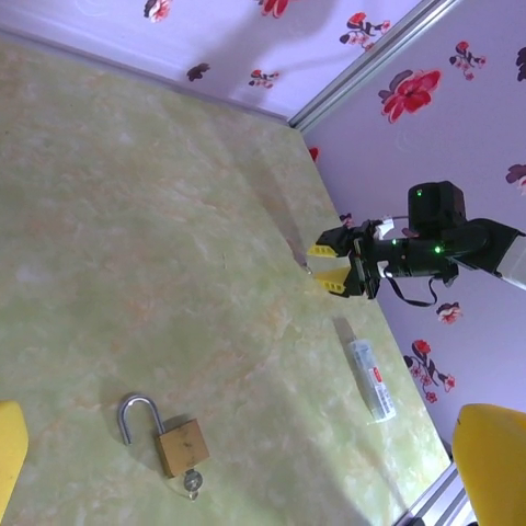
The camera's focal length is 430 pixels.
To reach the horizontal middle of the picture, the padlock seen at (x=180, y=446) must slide right.
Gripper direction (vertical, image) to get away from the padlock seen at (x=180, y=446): up.
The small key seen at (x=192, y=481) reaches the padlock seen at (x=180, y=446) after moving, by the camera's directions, 0.4 in left, 1.5 in up and 0.3 in back.
